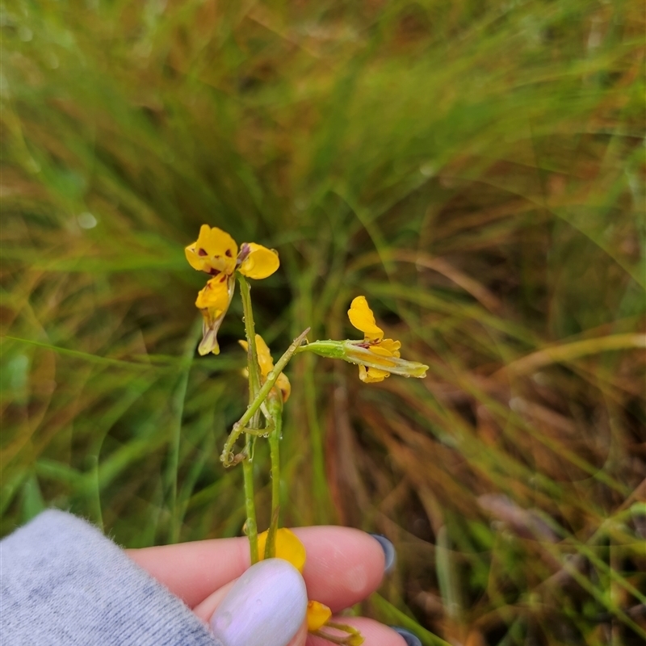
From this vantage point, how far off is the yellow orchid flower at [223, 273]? 19.3cm
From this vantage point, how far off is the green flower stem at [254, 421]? 18.3cm
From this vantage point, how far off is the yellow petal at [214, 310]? 19.4cm
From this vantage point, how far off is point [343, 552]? 25.9cm
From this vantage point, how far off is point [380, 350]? 18.2cm
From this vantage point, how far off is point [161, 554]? 25.2cm
